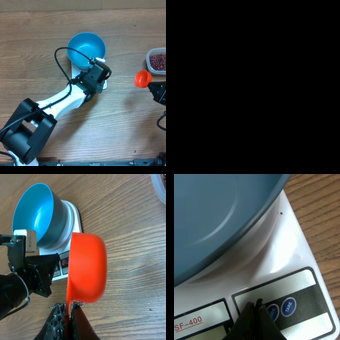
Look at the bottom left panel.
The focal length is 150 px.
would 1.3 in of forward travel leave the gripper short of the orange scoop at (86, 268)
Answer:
No.
